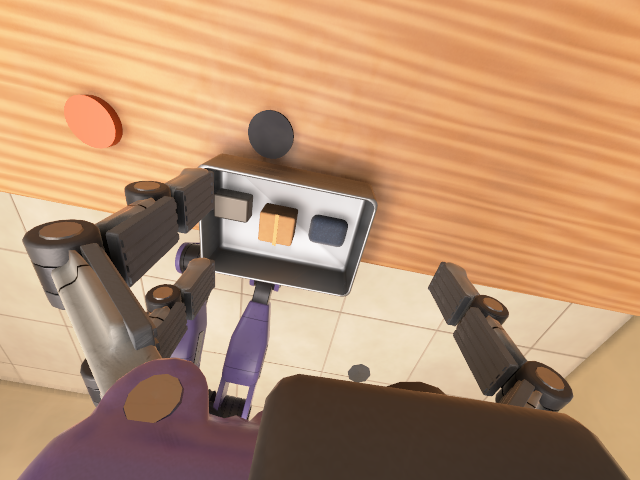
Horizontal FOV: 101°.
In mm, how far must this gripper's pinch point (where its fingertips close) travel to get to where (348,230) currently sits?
180

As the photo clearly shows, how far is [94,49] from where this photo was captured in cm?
25.6

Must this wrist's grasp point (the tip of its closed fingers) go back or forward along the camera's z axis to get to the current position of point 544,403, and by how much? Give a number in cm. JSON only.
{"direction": "back", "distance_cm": 6.5}

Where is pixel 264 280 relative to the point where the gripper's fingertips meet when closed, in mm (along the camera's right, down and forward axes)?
(-70, 40, 164)

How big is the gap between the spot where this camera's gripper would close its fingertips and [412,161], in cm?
18.9

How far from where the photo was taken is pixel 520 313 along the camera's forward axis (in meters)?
1.384

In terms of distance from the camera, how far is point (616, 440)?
1.312 m

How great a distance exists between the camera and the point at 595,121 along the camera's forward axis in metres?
0.257

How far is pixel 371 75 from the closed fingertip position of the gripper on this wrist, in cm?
19.6

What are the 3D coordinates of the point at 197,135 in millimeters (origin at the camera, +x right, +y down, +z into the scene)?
(-133, -114, 289)

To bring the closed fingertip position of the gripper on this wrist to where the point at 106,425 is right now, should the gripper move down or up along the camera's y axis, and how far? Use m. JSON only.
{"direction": "down", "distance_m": 0.016}

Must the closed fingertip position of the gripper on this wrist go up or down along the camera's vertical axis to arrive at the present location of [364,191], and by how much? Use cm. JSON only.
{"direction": "up", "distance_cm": 5.8}

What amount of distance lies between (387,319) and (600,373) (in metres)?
1.172

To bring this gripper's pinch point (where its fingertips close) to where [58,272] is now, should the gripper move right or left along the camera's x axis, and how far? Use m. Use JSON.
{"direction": "left", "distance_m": 0.068}

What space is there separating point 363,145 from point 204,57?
17.5 centimetres

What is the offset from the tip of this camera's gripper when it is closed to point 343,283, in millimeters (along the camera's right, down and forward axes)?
(26, 47, 184)

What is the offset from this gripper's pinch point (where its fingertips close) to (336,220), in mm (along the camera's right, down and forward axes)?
(15, -32, 157)

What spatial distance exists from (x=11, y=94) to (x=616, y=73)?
59.3 cm

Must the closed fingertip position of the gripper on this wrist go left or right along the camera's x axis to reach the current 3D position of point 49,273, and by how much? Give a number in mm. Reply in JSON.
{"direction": "left", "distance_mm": 73}

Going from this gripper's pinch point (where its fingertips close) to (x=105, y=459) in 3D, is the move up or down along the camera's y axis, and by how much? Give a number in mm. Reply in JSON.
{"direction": "down", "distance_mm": 18}
